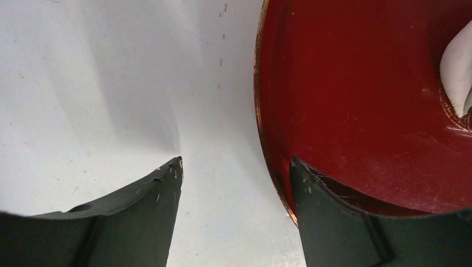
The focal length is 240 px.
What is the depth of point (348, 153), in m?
0.156
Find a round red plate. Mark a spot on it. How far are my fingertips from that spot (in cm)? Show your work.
Where the fingertips would meet: at (235, 164), depth ≈ 14.9 cm
Round red plate: at (351, 109), depth ≈ 15.1 cm
Ahead = object depth - fingertip depth = 15.1 - 14.9 = 0.2 cm
Right of the fingertips ≈ 7.4 cm
Down from the fingertips ≈ -3.4 cm
Straight-line distance = sqrt(ahead^2 + right^2 + down^2) = sqrt(0.2^2 + 7.4^2 + (-3.4)^2) = 8.1 cm
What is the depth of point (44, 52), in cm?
14.7
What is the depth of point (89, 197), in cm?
16.5
